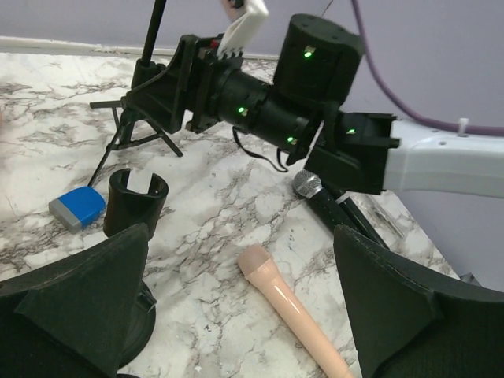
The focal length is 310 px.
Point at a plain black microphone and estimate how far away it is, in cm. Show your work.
Position in the image: (307, 184)
Opposite edges: (315, 213), (332, 198)
Size in the image = √((332 - 315)² + (213 - 198)²) = 23 px
Real size ≈ 4.3 cm
Depth = focal length · real size / size in the image = 310 · 4.3 / 23 = 58.0 cm
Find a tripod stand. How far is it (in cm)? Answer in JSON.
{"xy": [146, 68], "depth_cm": 35.3}
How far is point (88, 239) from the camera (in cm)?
37.7
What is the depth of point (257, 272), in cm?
41.8
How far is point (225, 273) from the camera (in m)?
0.439
